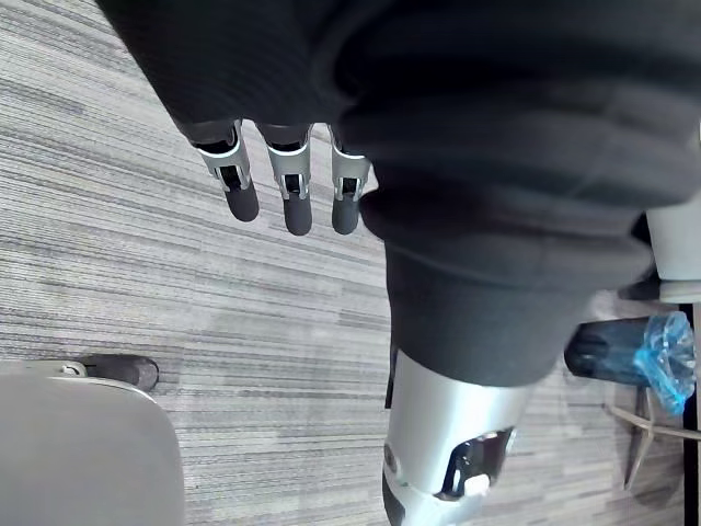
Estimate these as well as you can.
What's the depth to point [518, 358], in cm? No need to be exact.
6 cm.
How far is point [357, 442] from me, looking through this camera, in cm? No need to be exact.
69 cm.
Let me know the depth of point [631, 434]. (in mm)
1247 mm.
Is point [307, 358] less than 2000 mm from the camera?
Yep.
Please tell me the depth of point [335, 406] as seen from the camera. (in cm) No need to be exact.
67 cm.
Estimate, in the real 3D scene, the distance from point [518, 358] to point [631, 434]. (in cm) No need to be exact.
167 cm.
